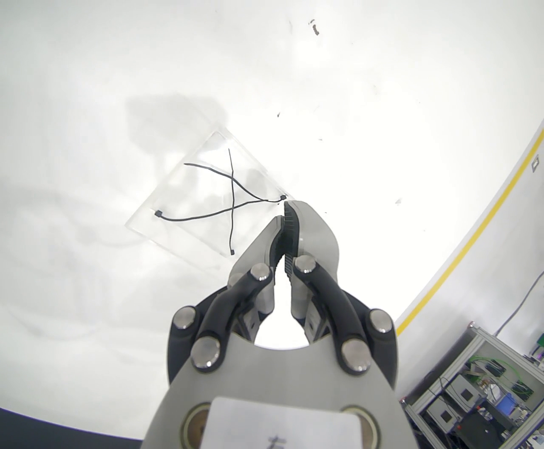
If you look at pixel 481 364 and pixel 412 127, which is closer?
pixel 412 127

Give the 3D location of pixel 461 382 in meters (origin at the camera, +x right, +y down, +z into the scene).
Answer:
(1.999, 1.843, 1.932)

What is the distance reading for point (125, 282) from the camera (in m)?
0.182

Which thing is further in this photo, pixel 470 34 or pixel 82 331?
pixel 470 34

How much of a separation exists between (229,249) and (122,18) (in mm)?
202

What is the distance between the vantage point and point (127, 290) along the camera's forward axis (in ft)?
0.607

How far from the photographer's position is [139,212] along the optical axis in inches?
6.65

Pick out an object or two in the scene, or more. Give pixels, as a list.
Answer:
- zip tie (254, 199)

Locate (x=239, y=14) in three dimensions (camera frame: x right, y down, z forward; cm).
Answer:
(-2.9, -15.3, 14.7)

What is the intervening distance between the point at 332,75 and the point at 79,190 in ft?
0.788

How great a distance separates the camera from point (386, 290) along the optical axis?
30.9 cm

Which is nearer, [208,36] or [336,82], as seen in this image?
[208,36]

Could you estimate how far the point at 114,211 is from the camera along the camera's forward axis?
162mm

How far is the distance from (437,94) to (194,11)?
0.269 m

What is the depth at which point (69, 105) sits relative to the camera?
0.431 ft

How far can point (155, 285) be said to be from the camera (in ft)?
0.632

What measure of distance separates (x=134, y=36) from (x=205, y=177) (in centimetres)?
11.2

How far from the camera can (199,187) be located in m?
0.179
